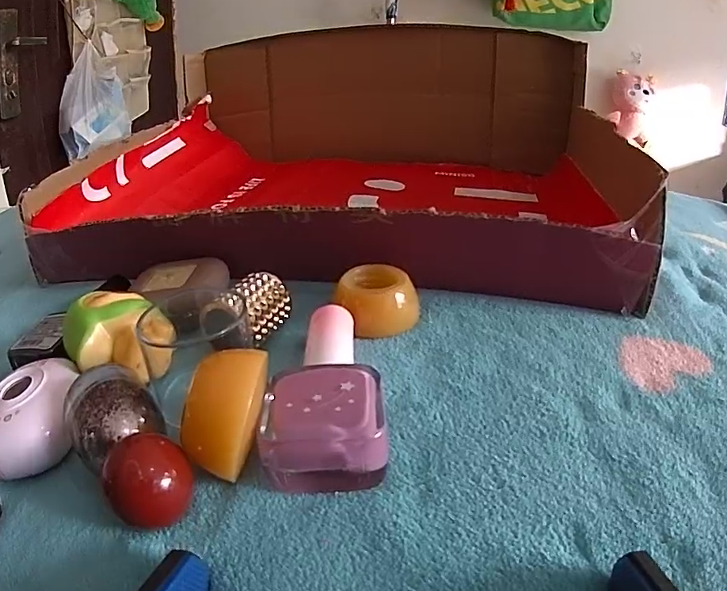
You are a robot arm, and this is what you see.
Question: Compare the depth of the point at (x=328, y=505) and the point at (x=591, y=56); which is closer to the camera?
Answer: the point at (x=328, y=505)

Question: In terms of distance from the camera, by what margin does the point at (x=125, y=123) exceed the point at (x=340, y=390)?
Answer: 92.3 cm

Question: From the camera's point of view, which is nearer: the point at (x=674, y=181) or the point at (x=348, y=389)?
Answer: the point at (x=348, y=389)

